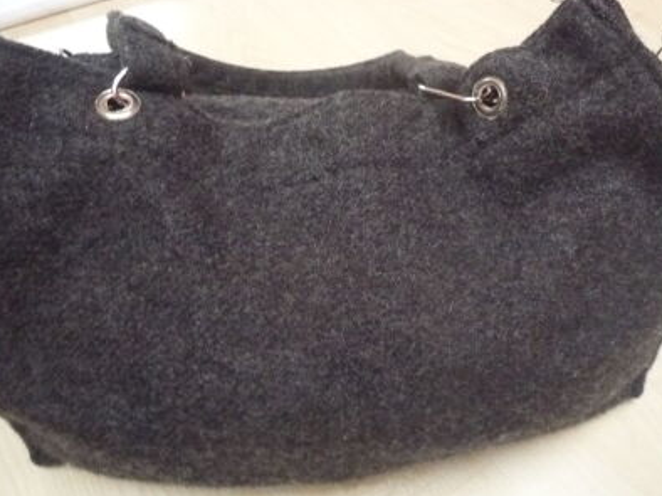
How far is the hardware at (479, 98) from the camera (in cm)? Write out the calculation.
Opposite edges: (420, 83), (500, 114)
Real span ≈ 4.4 cm
Span in pixels = √((500 - 420)² + (114 - 83)²) = 86 px
Focal length ≈ 580 px
Depth = focal length × real span / span in pixels = 580 × 4.4 / 86 = 29.7 cm
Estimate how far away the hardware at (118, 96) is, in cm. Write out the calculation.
Opposite edges: (128, 70), (95, 108)
Real span ≈ 2.5 cm
Span in pixels = √((128 - 95)² + (108 - 70)²) = 50 px
Depth = focal length × real span / span in pixels = 580 × 2.5 / 50 = 29.0 cm
